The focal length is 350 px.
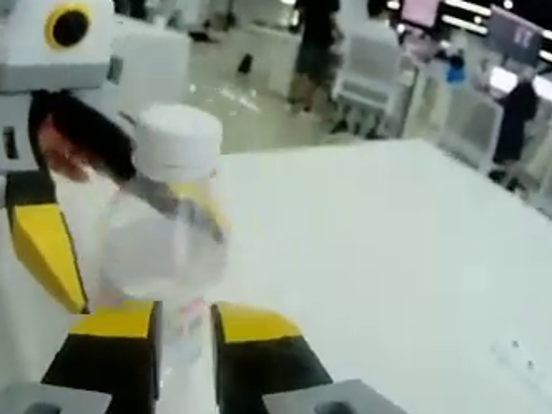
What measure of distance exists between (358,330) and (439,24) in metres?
3.291

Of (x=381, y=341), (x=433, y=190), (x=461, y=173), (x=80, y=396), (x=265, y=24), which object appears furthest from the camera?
(x=265, y=24)

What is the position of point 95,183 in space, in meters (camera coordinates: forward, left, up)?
(0.375, 0.210, 0.024)

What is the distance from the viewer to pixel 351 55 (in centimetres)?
256.9

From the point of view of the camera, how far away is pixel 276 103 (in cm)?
387.5

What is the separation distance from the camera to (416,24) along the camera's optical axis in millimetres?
2817

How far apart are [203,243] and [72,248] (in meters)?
0.054

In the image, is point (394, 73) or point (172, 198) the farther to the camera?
point (394, 73)

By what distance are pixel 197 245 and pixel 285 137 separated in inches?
117.47

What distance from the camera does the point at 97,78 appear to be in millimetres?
182

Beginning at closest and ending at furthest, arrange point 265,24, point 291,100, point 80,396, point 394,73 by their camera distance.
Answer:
point 80,396, point 394,73, point 291,100, point 265,24

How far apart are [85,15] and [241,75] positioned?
4589mm

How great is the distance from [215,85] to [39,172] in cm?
413.9

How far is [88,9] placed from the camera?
14.2 centimetres

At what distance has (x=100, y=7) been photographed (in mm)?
147

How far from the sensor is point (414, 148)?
2.910ft

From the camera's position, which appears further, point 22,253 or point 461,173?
point 461,173

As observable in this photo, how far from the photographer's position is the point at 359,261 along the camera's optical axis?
394mm

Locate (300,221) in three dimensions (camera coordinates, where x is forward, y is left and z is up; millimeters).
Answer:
(435, -30, -19)

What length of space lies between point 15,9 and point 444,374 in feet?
1.363

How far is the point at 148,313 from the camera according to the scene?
9.6cm

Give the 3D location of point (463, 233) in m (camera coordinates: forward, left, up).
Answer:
(0.525, -0.312, -0.055)

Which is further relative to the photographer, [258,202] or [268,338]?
[258,202]
